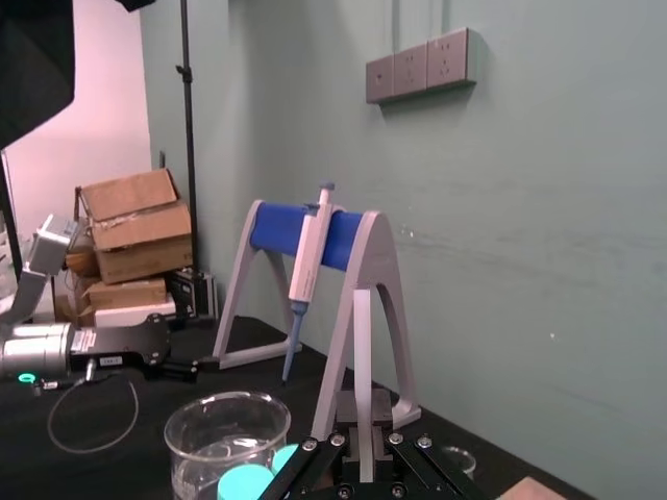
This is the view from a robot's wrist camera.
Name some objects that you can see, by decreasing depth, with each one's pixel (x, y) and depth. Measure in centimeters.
1. cardboard box: [141, 227]; 171.7 cm
2. cardboard box: [130, 294]; 167.8 cm
3. white blue pipette: [317, 218]; 48.1 cm
4. pipette stand: [361, 246]; 44.0 cm
5. clear glass beaker: [465, 460]; 38.5 cm
6. clear glass beaker: [207, 436]; 34.5 cm
7. teal bottle cap: [282, 455]; 26.9 cm

